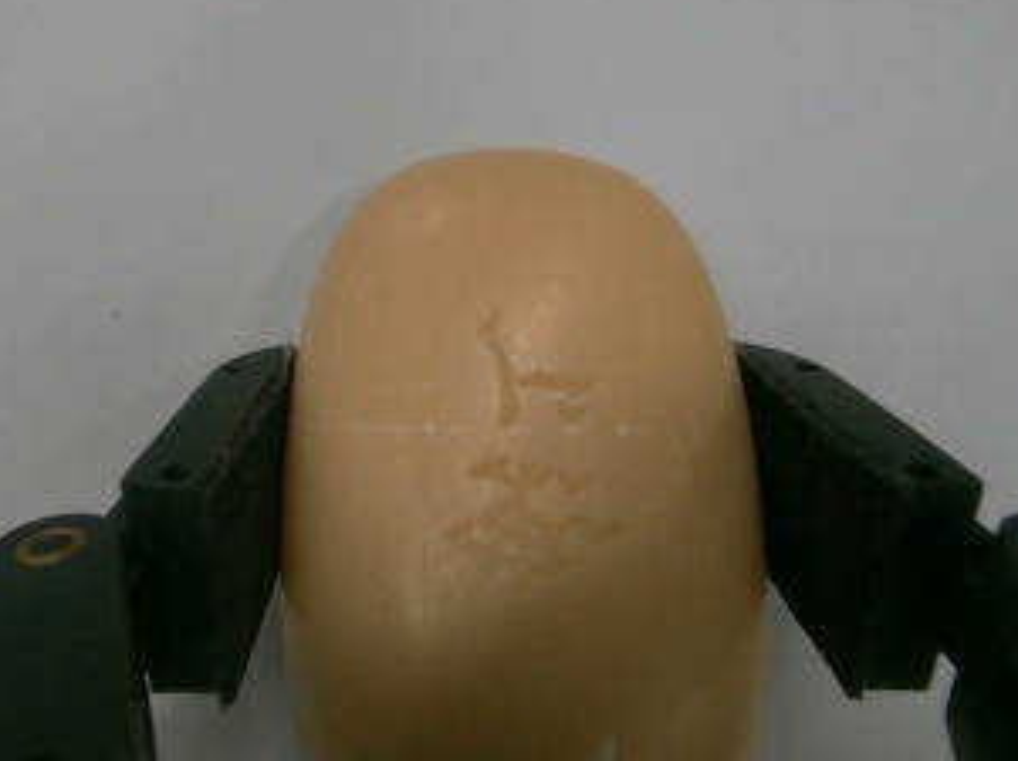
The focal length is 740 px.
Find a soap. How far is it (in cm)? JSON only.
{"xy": [522, 552], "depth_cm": 6.9}
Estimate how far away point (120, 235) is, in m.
0.120
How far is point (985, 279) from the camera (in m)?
0.117
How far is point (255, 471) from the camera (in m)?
0.076
